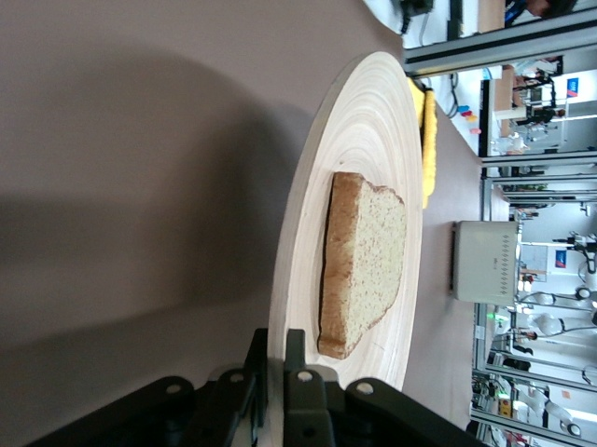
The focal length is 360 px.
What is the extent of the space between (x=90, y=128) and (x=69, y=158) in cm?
1.9

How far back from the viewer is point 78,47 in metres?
0.179

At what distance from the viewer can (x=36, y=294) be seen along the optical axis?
0.166m

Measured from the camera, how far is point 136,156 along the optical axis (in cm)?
20.7

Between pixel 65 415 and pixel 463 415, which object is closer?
pixel 65 415

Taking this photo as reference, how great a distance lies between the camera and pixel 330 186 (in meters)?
0.221

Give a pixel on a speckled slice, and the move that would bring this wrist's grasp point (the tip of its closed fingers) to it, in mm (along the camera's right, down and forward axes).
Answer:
(363, 261), offset (51, -40, 76)

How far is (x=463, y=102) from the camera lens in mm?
1202

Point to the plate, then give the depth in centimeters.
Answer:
(363, 121), 24.2 centimeters

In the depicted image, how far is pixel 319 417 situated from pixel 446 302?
1.061 metres

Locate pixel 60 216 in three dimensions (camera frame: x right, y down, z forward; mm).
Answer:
(-117, -5, 173)

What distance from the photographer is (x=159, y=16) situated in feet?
0.714

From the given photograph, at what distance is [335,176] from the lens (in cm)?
22.3

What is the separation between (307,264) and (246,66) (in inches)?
6.98

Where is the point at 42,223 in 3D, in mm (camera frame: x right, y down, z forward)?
(-121, -2, 167)

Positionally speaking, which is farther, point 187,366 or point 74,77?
point 187,366

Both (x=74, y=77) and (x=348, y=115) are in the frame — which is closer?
(x=74, y=77)

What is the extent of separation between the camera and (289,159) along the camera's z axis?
34.0 centimetres

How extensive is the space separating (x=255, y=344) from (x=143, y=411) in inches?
2.10
